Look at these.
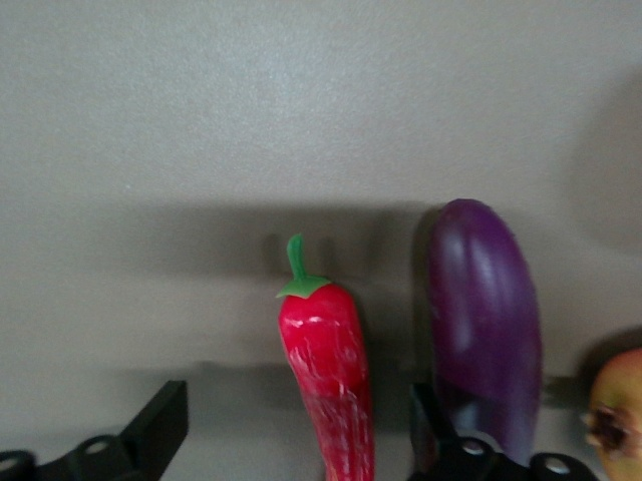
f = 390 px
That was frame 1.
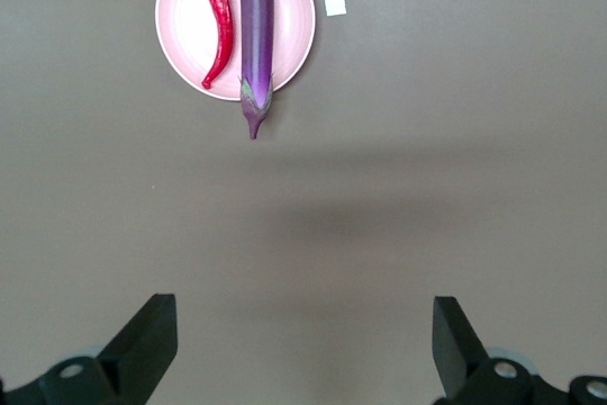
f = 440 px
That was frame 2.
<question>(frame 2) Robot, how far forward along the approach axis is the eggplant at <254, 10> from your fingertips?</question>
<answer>Ignoring sideways offset, the eggplant at <254, 10> is ahead of the fingertips along the gripper's axis by 0.343 meters.</answer>
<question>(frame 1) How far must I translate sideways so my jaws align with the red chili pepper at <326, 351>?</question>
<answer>With respect to the gripper tips, the lateral displacement of the red chili pepper at <326, 351> is 0.011 meters right.</answer>
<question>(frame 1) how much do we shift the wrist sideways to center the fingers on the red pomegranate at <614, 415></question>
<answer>In the left-right direction, the red pomegranate at <614, 415> is displaced from the claw by 0.123 meters right.</answer>
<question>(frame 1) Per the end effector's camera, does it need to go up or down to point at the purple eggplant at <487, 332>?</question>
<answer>For the fingers to point right at the purple eggplant at <487, 332>, the wrist-cam view says move up.</answer>
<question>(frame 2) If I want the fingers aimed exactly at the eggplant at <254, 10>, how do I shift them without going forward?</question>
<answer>Before approaching the eggplant at <254, 10>, the arm must first move 0.080 meters left and 0.178 meters up.</answer>
